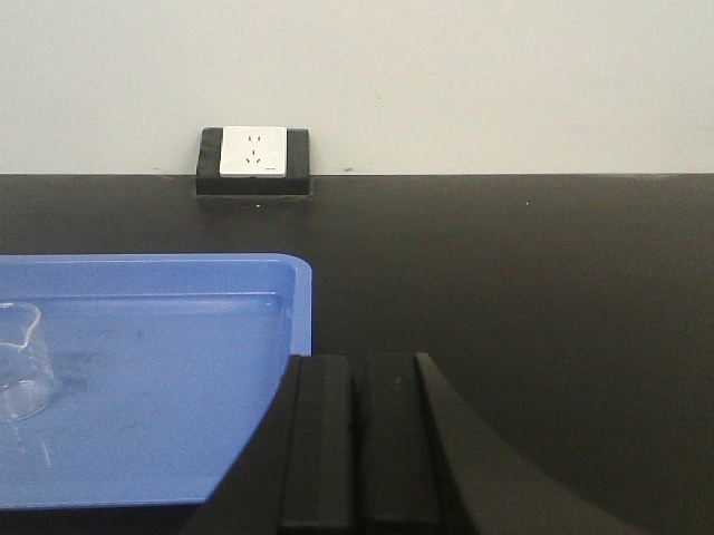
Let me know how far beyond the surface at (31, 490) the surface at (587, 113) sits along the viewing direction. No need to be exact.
About 0.49 m
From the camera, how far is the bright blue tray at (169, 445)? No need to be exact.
About 0.35 m
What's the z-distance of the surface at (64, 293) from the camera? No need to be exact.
About 0.48 m
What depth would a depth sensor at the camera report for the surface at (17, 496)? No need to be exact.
About 0.29 m
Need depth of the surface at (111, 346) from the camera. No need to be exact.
About 0.44 m
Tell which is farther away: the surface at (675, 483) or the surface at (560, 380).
The surface at (560, 380)
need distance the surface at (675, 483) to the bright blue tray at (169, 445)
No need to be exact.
About 0.32 m
